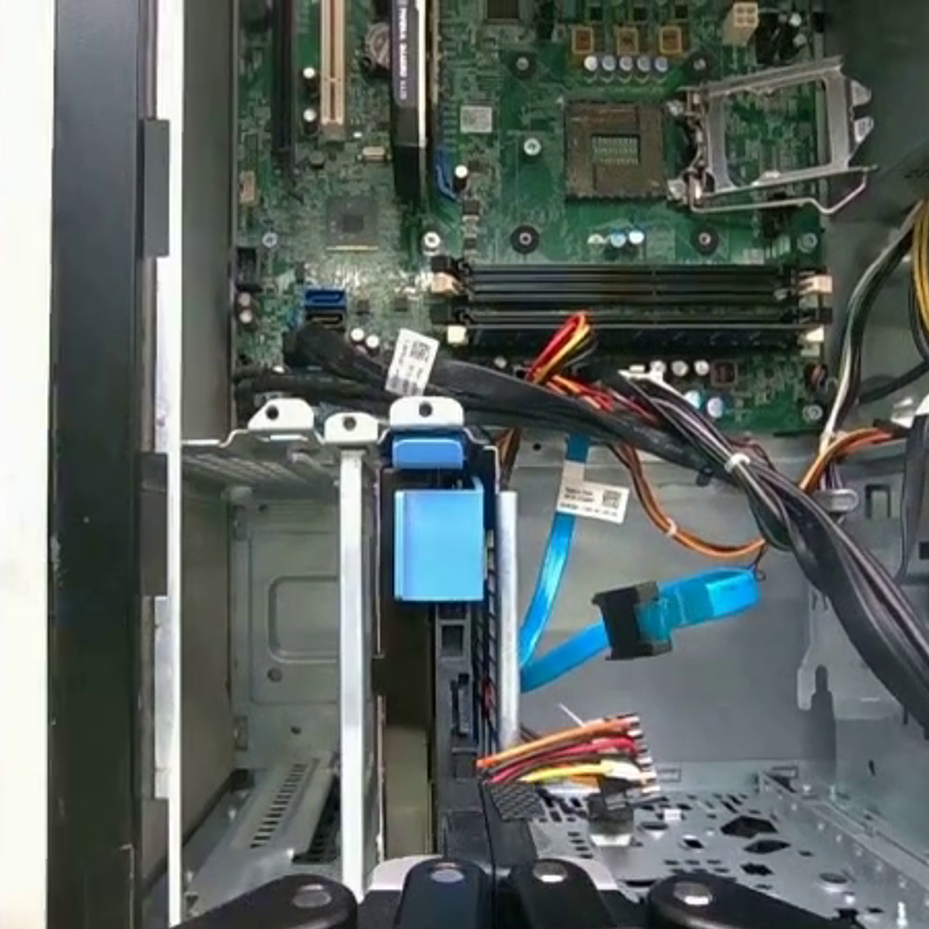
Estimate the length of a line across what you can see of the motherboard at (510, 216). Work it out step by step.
Real span ~ 24.2 cm
Edge pixels: (238, 216), (820, 216)
Span in the image = 820 - 238 = 582 px
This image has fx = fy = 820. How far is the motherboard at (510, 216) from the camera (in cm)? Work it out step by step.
Distance from the camera = focal length * real span / span in the image = 820 * 24.2 / 582 = 34.1 cm
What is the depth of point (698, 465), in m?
0.28
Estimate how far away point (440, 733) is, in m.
0.20
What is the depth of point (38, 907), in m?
0.17
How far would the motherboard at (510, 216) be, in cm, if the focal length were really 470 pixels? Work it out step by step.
Distance from the camera = focal length * real span / span in the image = 470 * 24.2 / 582 = 19.5 cm
